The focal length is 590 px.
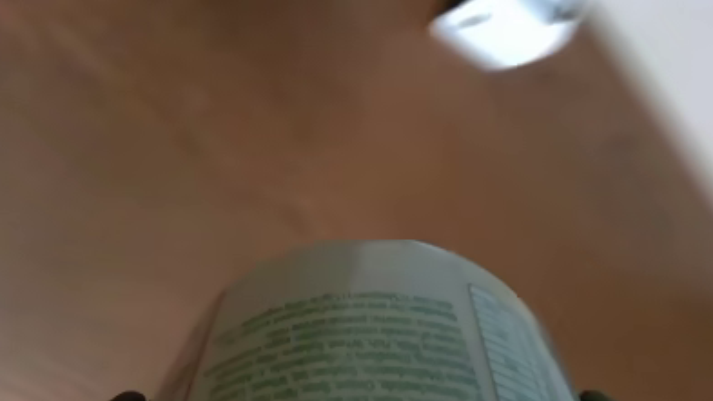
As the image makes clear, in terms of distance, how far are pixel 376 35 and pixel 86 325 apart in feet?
0.92

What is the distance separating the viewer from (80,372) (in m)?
0.33

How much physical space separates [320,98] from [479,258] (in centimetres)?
20.6

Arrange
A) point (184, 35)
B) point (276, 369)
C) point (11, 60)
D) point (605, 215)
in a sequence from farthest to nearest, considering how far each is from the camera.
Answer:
point (605, 215) > point (184, 35) > point (11, 60) > point (276, 369)

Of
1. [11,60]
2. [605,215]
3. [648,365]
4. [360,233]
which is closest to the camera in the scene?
[11,60]

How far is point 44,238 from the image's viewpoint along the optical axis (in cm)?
32.1

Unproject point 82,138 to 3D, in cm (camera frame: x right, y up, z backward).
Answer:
(-15.5, 3.5, -33.0)

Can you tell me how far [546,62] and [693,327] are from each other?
0.43m

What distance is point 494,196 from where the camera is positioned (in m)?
0.53

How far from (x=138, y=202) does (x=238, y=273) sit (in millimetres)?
80

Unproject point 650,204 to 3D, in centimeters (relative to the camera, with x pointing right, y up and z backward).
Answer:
(33.4, -0.5, -67.4)

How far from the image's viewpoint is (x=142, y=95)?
1.144ft

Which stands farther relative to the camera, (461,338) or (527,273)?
(527,273)

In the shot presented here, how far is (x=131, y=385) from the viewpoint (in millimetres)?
350

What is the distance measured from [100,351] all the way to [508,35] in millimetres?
357

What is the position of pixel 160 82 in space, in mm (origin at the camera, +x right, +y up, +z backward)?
(-118, 71, -355)

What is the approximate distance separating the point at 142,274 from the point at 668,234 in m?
0.61

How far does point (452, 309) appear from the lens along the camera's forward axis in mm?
81

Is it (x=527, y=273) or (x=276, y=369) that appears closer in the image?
(x=276, y=369)

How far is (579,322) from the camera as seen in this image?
60.6cm

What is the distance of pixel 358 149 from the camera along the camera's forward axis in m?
0.44

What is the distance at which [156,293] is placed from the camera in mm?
357

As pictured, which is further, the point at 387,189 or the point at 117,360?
the point at 387,189
